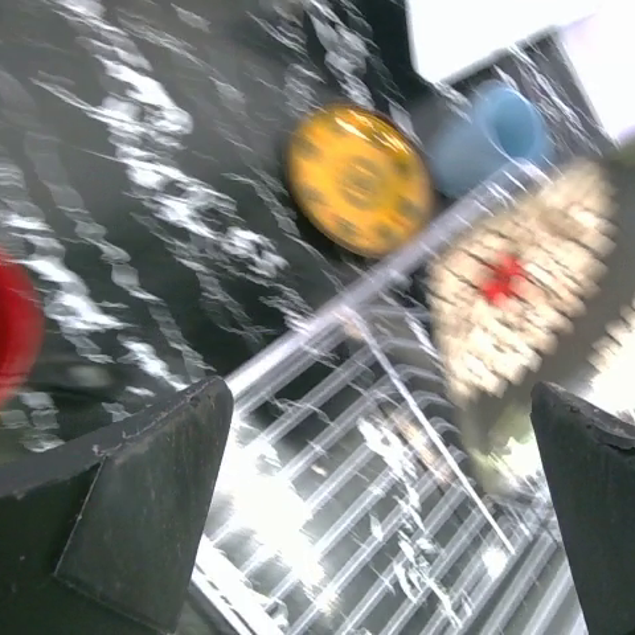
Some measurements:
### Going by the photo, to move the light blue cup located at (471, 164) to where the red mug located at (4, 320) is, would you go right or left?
Left.

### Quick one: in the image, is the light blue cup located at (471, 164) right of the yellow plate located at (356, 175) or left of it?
Right.

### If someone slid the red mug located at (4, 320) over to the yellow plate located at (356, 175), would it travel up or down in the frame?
Up.

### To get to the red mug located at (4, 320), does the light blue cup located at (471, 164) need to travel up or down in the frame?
Down.

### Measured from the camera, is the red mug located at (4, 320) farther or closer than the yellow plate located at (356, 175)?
Closer.

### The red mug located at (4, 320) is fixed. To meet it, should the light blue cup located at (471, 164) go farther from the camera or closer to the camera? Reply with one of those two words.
Closer.

